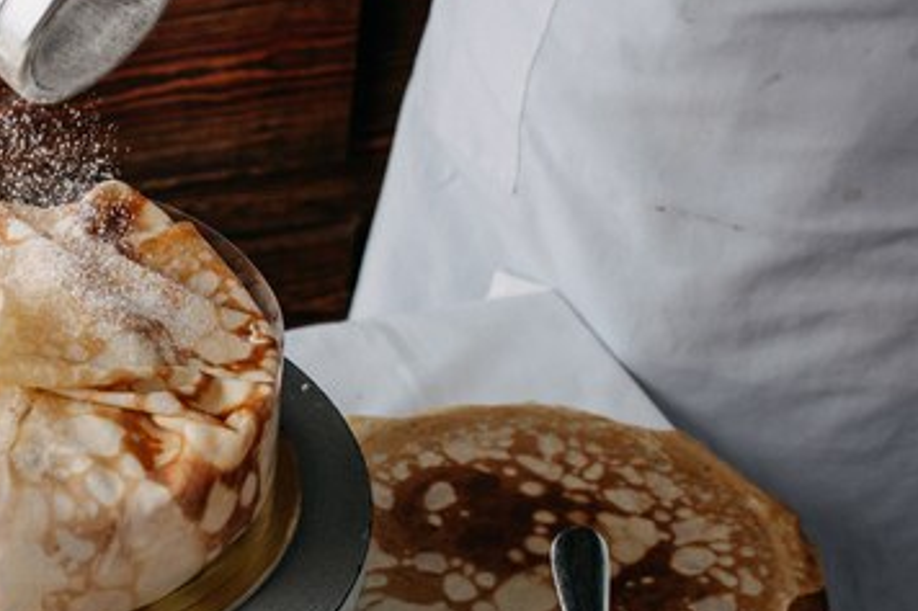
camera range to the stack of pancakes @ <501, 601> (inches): 47.4
